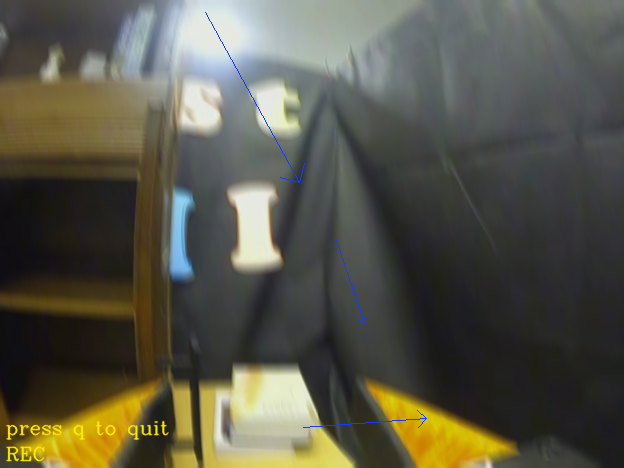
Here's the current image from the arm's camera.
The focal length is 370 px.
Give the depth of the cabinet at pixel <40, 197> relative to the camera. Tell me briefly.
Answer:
Close to 0.650 meters.
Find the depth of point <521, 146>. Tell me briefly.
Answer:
0.562 meters.
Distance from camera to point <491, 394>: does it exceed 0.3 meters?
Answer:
Yes.
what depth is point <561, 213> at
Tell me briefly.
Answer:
Looks like 0.488 meters.
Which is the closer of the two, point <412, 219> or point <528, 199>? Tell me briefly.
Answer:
It looks like point <528, 199> is nearer.
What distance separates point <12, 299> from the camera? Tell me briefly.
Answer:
0.377 meters from the camera.
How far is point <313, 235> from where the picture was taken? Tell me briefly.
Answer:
Estimated at 1.249 meters.
